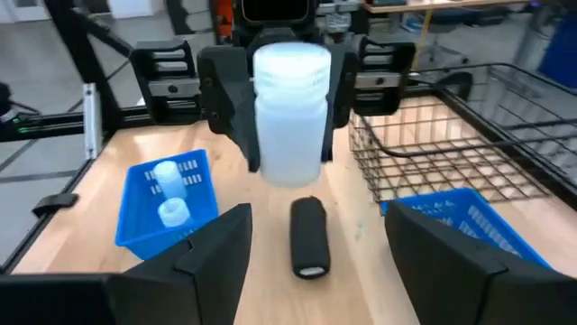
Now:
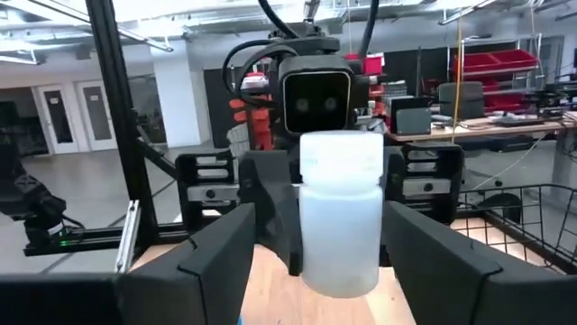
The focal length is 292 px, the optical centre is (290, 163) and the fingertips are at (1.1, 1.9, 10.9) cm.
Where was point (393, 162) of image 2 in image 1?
[347, 61]
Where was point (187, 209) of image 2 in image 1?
[152, 104]
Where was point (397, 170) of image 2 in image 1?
[350, 69]
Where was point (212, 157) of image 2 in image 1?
[169, 52]
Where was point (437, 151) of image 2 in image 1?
[393, 45]
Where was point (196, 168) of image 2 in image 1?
[154, 61]
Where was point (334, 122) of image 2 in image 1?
[295, 9]
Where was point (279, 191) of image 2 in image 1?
[238, 94]
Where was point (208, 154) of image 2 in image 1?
[165, 50]
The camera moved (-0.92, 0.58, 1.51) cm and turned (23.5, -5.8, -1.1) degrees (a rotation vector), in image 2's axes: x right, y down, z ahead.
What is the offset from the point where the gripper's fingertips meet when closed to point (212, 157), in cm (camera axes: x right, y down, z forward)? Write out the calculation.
Same point in image 1: (169, 52)
Lens distortion: too large to triangulate
Depth ≈ 18.2 cm
Right of the camera = (x - centre x) * depth / focal length = (212 - 290) * 18.2 / 292 = -4.9 cm
Down from the camera = (y - centre y) * depth / focal length = (157 - 163) * 18.2 / 292 = -0.4 cm
Offset = (right, down, depth) - fingertips = (-4.9, -0.4, 18.2) - (1.1, 1.9, 10.9) = (-6.0, -2.3, 7.3) cm
Between the fingers? no
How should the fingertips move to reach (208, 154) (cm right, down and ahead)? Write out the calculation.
Same point in image 1: (165, 50)
Lens distortion: too large to triangulate
Depth ≈ 18.1 cm
Right of the camera = (x - centre x) * depth / focal length = (208 - 290) * 18.1 / 292 = -5.1 cm
Down from the camera = (y - centre y) * depth / focal length = (154 - 163) * 18.1 / 292 = -0.6 cm
Offset = (right, down, depth) - fingertips = (-5.1, -0.6, 18.1) - (1.1, 1.9, 10.9) = (-6.2, -2.5, 7.2) cm
Between the fingers? no
